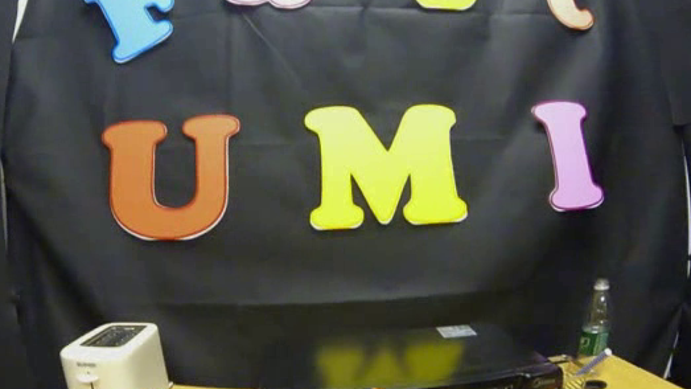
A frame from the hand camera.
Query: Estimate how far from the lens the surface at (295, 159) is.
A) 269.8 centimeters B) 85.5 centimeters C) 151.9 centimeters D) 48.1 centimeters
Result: B)
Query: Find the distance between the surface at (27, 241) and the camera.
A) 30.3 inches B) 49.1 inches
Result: A)
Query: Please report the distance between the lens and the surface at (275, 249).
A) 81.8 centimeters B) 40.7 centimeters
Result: A)
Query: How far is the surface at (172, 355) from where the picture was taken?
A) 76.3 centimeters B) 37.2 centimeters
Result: A)
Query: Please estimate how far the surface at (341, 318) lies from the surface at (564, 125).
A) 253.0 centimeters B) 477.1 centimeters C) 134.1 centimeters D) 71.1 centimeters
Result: D)
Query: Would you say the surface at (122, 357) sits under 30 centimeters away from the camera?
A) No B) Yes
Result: A)
